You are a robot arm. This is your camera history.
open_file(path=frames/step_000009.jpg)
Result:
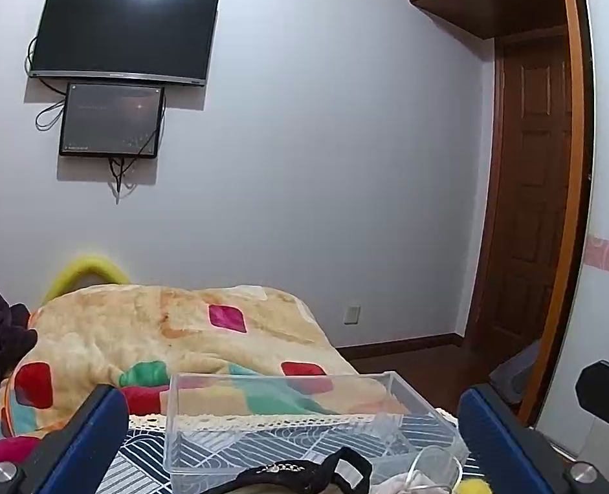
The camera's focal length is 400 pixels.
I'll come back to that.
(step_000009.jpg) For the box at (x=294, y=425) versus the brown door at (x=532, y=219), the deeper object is the brown door.
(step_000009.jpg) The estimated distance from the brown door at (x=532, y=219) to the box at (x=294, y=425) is 2.01 m.
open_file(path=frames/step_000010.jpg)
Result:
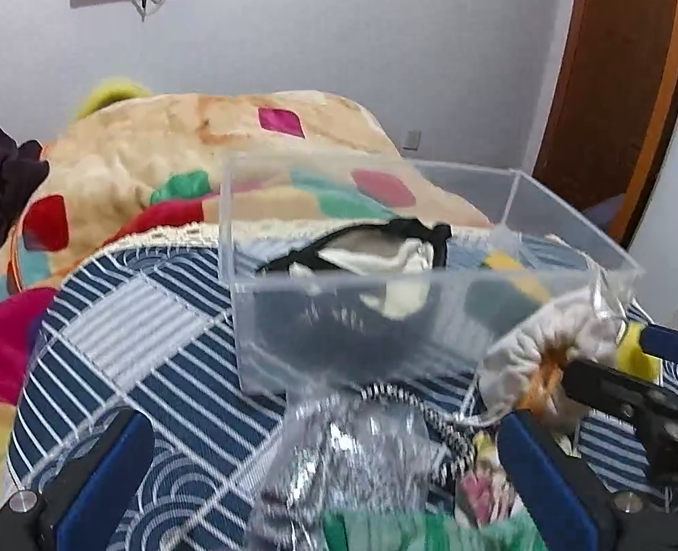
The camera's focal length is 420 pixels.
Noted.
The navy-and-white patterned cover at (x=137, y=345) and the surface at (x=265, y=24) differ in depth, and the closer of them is the navy-and-white patterned cover at (x=137, y=345).
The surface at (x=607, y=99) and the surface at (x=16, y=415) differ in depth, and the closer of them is the surface at (x=16, y=415).
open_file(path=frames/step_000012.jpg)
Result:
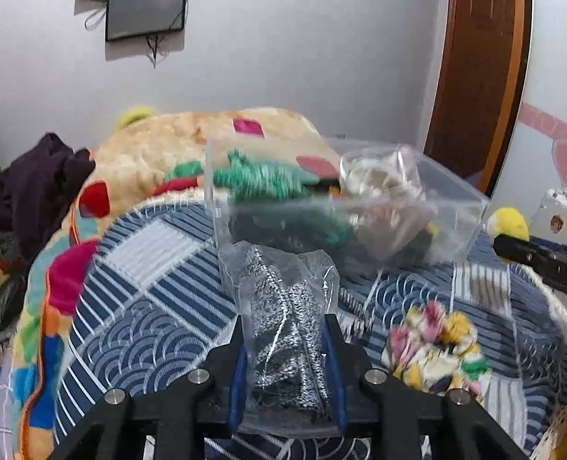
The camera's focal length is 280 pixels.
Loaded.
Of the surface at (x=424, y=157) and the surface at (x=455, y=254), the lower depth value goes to the surface at (x=455, y=254).
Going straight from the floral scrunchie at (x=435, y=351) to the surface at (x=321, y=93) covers 1.77 m.
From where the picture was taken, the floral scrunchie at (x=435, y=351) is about 0.15 m away.
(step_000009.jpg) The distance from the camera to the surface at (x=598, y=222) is 1.10 m.
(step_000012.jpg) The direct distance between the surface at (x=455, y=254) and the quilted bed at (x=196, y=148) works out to 0.60 m.
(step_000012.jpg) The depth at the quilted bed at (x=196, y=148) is 0.65 m.
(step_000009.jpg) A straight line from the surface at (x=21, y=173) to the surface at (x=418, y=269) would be 2.05 m long.
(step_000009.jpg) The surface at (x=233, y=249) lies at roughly 1.72 m from the camera.
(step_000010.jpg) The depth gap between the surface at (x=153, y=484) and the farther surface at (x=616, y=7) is 1.24 m.
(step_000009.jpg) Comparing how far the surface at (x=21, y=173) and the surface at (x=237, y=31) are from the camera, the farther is the surface at (x=237, y=31).
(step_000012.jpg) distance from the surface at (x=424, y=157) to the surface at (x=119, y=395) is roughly 0.36 m
